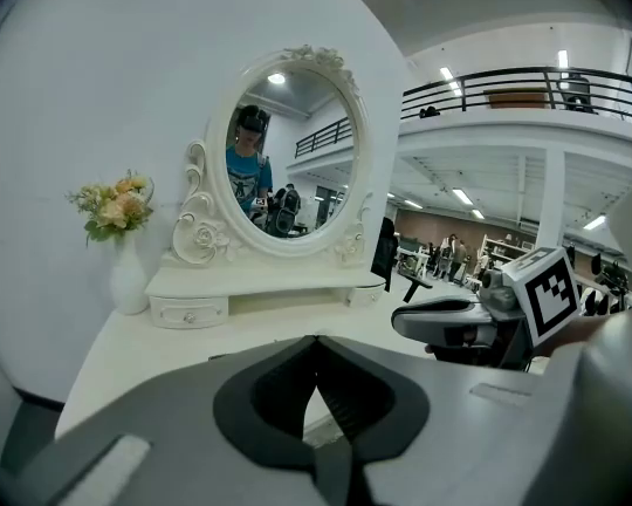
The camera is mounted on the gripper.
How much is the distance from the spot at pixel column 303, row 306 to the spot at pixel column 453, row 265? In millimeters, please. 5514 millimeters
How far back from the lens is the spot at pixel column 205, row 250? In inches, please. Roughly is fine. 17 inches
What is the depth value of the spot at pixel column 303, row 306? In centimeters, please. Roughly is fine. 55 centimeters
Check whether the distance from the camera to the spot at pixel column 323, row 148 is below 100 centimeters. yes
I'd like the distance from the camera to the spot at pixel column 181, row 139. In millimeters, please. 335 millimeters
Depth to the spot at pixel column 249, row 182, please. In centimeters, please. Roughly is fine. 46 centimeters
